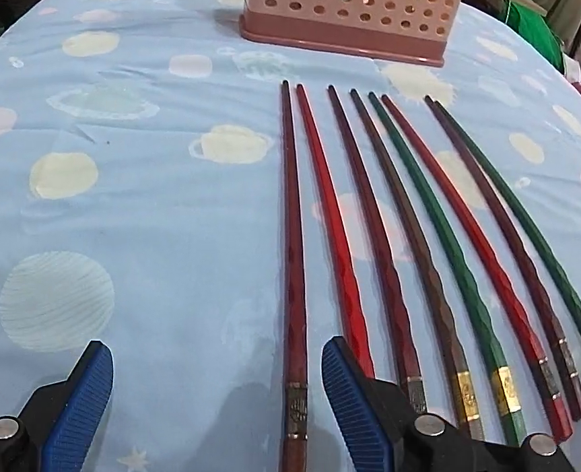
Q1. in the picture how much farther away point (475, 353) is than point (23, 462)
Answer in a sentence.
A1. It's 10.2 centimetres deeper.

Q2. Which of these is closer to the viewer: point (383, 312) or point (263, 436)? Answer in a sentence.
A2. I'd say point (263, 436).

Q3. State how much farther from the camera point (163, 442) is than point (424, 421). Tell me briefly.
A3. by 3.6 centimetres

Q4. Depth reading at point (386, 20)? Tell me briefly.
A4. Approximately 30.2 centimetres.

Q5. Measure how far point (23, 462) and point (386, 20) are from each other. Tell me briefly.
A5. Straight line: 35.4 centimetres.

